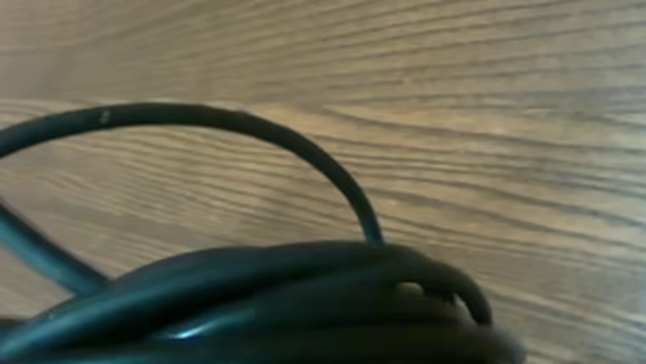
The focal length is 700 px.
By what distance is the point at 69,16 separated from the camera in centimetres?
53.3

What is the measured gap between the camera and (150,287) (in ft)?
0.290

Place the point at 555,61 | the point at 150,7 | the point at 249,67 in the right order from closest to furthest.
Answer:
the point at 555,61, the point at 249,67, the point at 150,7

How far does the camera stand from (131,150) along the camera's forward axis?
44.2cm

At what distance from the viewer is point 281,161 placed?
1.165 ft

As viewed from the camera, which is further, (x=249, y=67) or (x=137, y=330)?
(x=249, y=67)

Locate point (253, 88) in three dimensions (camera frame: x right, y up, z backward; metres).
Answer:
(-0.037, 0.051, -0.381)

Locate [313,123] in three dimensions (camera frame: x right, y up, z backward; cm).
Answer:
(-0.4, 3.0, -34.7)

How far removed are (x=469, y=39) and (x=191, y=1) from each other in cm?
20.8

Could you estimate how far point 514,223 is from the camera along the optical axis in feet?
0.872

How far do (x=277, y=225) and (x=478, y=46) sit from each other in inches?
5.18

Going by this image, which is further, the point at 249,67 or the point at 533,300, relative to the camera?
the point at 249,67

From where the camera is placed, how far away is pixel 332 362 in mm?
89

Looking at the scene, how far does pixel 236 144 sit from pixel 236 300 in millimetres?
294

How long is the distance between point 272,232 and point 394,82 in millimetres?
96

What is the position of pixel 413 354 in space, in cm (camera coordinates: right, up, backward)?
(1.2, -2.2, -9.1)

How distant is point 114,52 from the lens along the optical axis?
481 mm

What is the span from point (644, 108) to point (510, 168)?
56mm

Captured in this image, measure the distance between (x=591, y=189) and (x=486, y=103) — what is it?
5.9 cm

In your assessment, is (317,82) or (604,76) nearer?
(604,76)

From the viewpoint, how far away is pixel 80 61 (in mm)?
508

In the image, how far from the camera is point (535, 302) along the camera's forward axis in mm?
254

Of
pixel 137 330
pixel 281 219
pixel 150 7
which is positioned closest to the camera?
pixel 137 330
